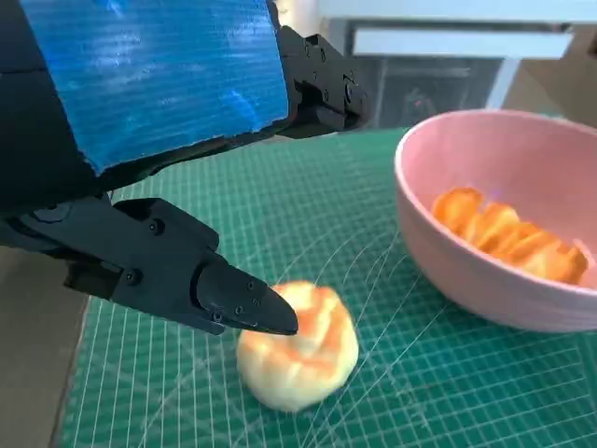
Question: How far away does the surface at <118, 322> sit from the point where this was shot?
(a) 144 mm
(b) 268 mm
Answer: b

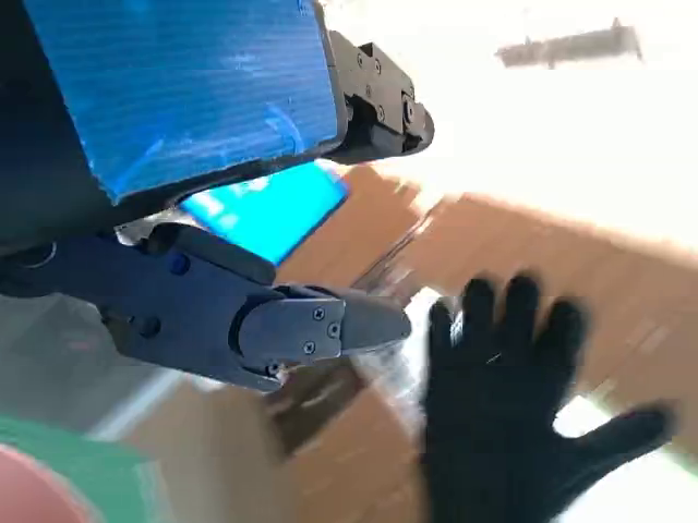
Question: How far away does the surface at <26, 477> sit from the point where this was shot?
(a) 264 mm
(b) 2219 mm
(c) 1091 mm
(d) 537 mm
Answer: a

